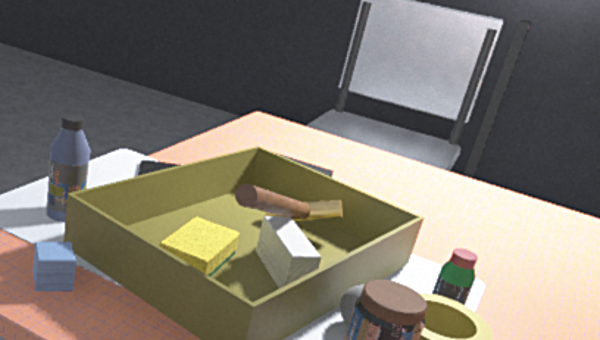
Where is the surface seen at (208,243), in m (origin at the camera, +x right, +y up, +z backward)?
(-0.117, -0.094, -0.858)

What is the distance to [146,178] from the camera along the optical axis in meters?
0.920

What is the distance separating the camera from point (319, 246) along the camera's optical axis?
1.003m

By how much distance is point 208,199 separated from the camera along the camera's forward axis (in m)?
1.065

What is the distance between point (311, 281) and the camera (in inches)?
30.10

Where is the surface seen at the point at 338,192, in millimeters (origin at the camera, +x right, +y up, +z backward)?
(57, -34, -1064)

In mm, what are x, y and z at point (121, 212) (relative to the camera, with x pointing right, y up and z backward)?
(-244, -57, -901)

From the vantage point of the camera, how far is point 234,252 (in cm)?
91.4

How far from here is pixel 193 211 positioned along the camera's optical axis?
1016 mm

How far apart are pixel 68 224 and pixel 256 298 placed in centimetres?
25.5

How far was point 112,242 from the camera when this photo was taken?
2.556ft

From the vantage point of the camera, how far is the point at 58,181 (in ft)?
2.866

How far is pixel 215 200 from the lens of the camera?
1.070 m
